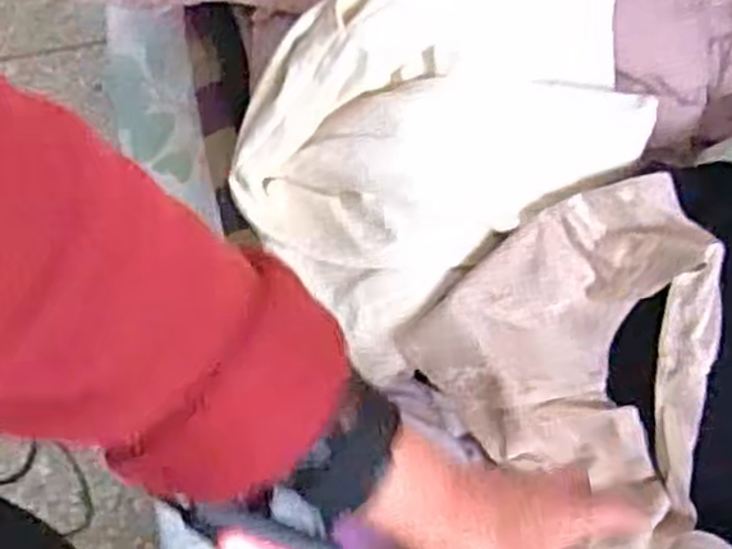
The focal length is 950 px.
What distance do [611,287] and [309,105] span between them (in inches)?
9.02

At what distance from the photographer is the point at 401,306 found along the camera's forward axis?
0.62m

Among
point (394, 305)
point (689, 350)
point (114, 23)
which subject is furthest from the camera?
point (114, 23)

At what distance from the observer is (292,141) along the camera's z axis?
0.65 m

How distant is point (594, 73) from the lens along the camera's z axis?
63.3cm

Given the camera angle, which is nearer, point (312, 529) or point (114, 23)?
point (312, 529)

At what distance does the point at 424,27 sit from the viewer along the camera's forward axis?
2.019 feet

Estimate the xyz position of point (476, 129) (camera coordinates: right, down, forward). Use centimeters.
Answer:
(7.3, -9.4, 62.6)

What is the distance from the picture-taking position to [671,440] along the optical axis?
0.57m

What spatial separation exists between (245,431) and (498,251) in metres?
0.31

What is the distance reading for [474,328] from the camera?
0.59m

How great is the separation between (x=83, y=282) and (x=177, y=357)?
0.142 feet

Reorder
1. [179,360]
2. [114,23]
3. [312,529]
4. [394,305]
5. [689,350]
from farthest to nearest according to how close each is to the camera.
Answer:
[114,23] → [394,305] → [689,350] → [312,529] → [179,360]

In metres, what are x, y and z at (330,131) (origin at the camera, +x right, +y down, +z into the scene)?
(-0.023, -0.095, 0.645)

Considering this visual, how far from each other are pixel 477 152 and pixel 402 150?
50 millimetres

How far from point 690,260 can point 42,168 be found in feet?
1.28

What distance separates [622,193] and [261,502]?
13.21 inches

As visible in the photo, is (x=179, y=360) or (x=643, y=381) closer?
(x=179, y=360)

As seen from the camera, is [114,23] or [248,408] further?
[114,23]

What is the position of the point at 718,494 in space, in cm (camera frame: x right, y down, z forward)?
(22.3, 13.9, 57.7)

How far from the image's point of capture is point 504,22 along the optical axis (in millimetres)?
618

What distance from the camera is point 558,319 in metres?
0.61

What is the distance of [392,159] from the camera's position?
0.63 m
